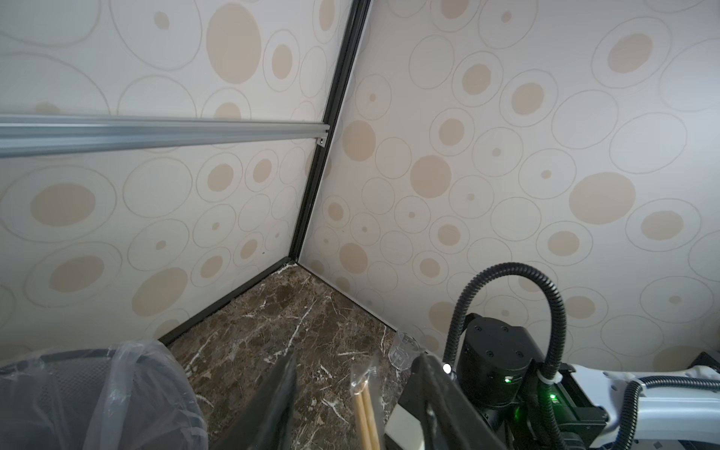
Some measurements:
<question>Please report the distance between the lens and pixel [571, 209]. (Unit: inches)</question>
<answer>about 22 in</answer>
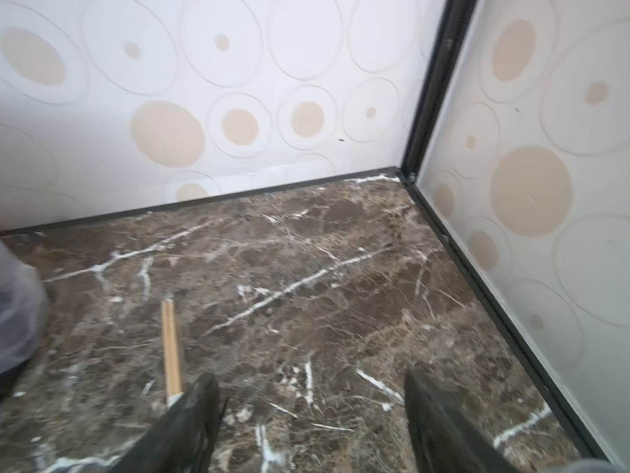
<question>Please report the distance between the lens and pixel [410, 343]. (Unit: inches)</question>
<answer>about 12 in</answer>
